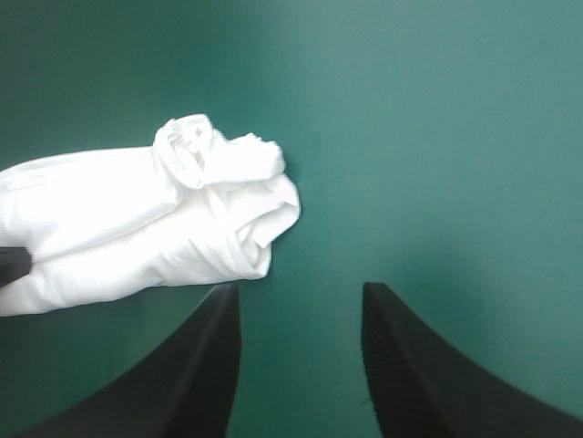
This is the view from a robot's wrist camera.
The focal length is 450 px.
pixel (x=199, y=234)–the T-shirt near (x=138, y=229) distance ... 7.7 centimetres.
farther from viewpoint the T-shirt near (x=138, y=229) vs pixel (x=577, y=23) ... The T-shirt near (x=138, y=229).
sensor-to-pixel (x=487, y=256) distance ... 29.0 centimetres.
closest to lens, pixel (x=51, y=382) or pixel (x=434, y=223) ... Pixel (x=434, y=223).
